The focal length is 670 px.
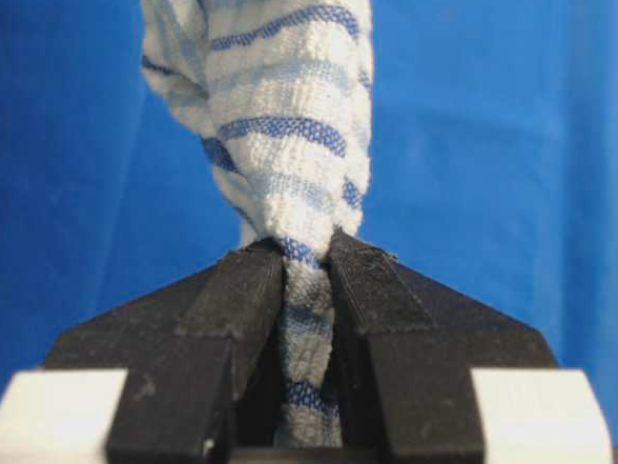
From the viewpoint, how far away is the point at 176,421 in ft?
0.252

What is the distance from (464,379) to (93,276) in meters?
0.375

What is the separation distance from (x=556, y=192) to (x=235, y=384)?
404 mm

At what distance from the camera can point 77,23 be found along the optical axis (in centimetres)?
48.2

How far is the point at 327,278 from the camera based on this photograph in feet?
0.444

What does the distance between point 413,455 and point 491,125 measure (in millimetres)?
423

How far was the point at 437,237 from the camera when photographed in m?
0.441

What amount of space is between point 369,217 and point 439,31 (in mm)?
156

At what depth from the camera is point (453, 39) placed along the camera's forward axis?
1.601 ft

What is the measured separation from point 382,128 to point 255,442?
37.1 cm

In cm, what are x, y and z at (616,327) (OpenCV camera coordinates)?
(19.2, 6.0, 42.0)

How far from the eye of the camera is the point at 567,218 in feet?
1.465

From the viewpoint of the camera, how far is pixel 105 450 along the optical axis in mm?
72

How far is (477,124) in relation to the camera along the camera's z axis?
46.9 cm

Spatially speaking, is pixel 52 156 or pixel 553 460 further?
pixel 52 156

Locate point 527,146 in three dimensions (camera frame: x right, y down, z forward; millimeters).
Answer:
(151, -59, 464)

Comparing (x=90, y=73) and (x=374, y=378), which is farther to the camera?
(x=90, y=73)

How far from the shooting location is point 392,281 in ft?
0.385

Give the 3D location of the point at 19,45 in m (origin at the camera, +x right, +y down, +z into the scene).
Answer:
(-0.210, -0.135, 0.479)

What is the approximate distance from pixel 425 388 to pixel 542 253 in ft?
1.238

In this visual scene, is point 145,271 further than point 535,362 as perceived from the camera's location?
Yes
